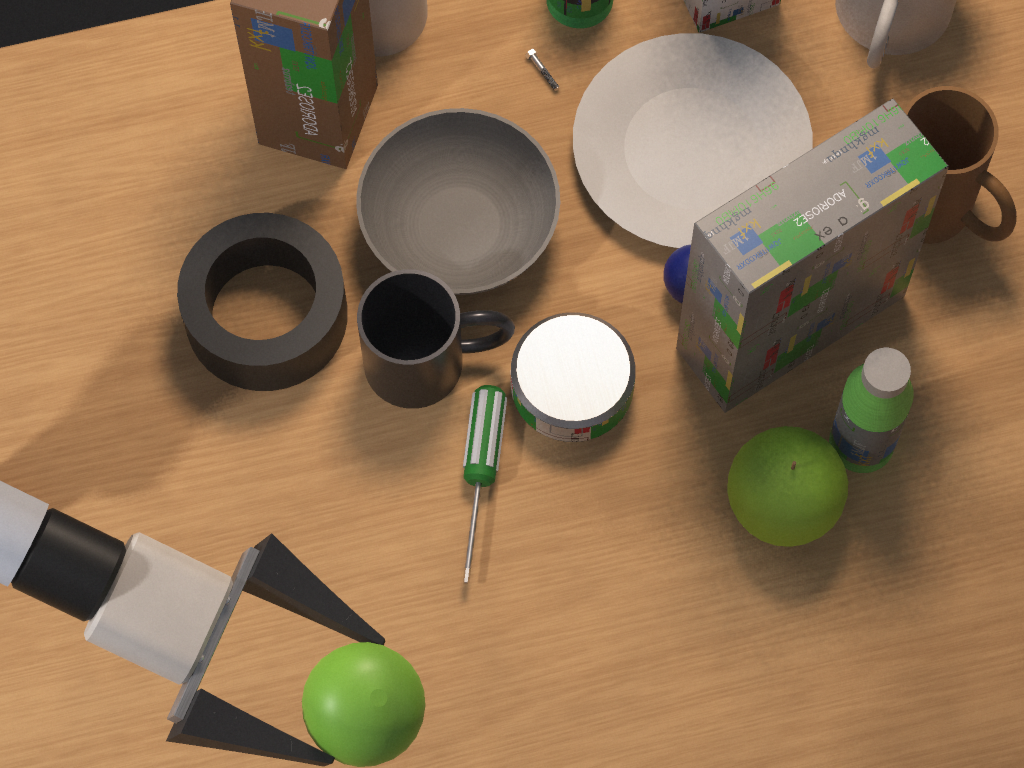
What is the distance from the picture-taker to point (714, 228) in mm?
1674

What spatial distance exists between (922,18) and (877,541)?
0.38 meters

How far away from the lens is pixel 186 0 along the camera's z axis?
114.48 inches

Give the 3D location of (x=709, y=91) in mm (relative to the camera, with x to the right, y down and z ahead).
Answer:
(142, -210, 1940)

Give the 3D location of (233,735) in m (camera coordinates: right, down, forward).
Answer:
(-0.146, 0.184, 1.410)

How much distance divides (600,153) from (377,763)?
618 millimetres

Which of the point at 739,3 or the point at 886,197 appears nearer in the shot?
the point at 886,197

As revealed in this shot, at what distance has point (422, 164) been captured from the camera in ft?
6.26

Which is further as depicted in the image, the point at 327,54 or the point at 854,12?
the point at 854,12

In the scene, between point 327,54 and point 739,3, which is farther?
point 739,3

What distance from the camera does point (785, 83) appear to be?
192.7cm

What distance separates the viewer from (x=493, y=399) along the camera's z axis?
72.27 inches

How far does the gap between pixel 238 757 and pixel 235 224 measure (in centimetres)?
36.5

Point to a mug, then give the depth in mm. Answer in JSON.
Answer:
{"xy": [419, 337], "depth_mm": 1871}

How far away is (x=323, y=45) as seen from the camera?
5.748ft

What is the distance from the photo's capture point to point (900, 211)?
1708 mm

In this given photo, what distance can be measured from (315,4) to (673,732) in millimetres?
529

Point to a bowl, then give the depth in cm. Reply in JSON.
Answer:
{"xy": [459, 199], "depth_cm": 190.9}

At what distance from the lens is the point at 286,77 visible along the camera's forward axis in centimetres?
181.3
